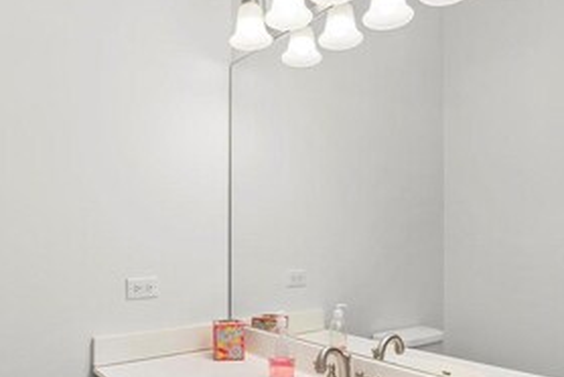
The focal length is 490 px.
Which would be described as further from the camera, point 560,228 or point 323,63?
point 323,63

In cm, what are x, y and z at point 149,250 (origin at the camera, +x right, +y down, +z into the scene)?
(-49, 23, 172)

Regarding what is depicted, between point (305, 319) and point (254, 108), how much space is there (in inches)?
32.4

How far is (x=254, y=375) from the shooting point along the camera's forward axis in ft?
5.01

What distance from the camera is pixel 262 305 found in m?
1.79

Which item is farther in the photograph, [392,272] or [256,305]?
[256,305]

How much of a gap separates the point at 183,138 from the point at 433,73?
0.94 metres

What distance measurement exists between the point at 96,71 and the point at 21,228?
581mm

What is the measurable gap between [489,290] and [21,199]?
1.36 metres

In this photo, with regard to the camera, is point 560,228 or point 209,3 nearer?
point 560,228

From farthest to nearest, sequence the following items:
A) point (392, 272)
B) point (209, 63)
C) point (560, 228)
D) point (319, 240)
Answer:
point (209, 63), point (319, 240), point (392, 272), point (560, 228)

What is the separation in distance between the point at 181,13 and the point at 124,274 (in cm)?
101

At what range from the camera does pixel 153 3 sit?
184 cm

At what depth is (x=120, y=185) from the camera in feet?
5.51

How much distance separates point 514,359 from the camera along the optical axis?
110cm

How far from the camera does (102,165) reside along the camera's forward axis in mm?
1649

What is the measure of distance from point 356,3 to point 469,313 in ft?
3.25

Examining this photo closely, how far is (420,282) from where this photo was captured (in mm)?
1325

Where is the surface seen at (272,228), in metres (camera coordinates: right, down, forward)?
(-0.04, 0.16, 1.80)

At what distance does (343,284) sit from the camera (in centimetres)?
156

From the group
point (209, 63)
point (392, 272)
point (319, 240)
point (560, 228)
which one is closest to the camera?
point (560, 228)

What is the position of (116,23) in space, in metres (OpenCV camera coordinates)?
(-0.58, -0.56, 1.74)

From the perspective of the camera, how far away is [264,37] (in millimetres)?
1795
